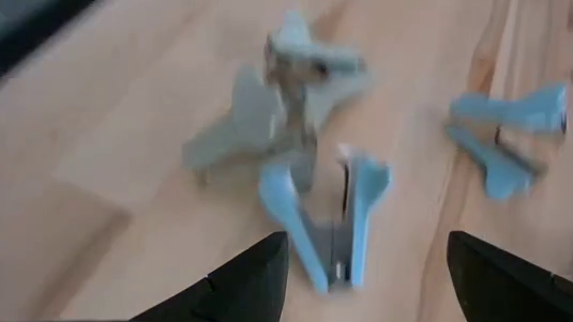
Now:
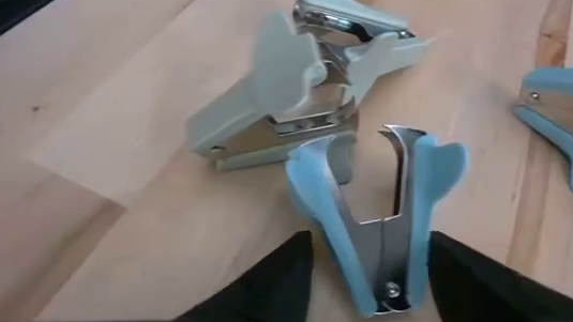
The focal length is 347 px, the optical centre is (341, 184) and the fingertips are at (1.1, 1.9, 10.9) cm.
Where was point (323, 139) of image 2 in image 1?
[287, 162]
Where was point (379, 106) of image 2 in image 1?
[335, 129]
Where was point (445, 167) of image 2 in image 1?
[375, 184]
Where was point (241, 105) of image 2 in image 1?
[226, 136]
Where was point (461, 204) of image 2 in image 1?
[398, 205]
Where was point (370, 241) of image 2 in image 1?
[324, 237]
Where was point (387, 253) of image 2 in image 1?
[336, 245]
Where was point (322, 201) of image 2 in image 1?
[286, 209]
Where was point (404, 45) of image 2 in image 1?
[355, 79]
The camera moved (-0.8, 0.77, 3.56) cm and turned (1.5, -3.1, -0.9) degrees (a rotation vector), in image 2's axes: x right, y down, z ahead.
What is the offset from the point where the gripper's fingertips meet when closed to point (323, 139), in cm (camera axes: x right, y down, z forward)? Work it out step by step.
Same point in image 1: (287, 162)
Lens distortion: small
Without the rotation = (287, 162) rotated by (-1.5, 3.1, 0.9) degrees = (306, 171)
Shift in y = 171 - 139 = 32 px
Pixels from centre = 171 - 184 = -13 px
Depth = (focal length * move down - pixels from centre * move ahead) / shift = (347 * 0.77 - (-13) * 3.56) / 32 = (267.19 - (-46.28)) / 32 = 313.47 / 32 = 9.8 cm
Right of the camera = (x - centre x) * depth / focal length = (323 - 341) * 9.8 / 347 = -0.5 cm
Down from the camera = (y - centre y) * depth / focal length = (139 - 184) * 9.8 / 347 = -1.3 cm
Offset = (right, down, depth) - fingertips = (-0.5, -1.3, 9.8) - (1.1, 1.9, 10.9) = (-1.6, -3.2, -1.1) cm
Would the fingertips close on that exact spot? no
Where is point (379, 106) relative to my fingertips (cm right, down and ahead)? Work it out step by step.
Same point in image 1: (335, 129)
Lens distortion: small
Without the rotation = (335, 129) rotated by (-1.5, 3.1, 0.9) degrees = (355, 138)
Shift in y = 138 - 106 = 32 px
Pixels from centre = 138 - 184 = -46 px
Depth = (focal length * move down - pixels from centre * move ahead) / shift = (347 * 0.77 - (-46) * 3.56) / 32 = (267.19 - (-163.76)) / 32 = 430.95 / 32 = 13.5 cm
Right of the camera = (x - centre x) * depth / focal length = (379 - 341) * 13.5 / 347 = 1.5 cm
Down from the camera = (y - centre y) * depth / focal length = (106 - 184) * 13.5 / 347 = -3.0 cm
Offset = (right, down, depth) - fingertips = (1.5, -3.0, 13.5) - (1.1, 1.9, 10.9) = (0.4, -4.9, 2.6) cm
Would the fingertips close on that exact spot? no
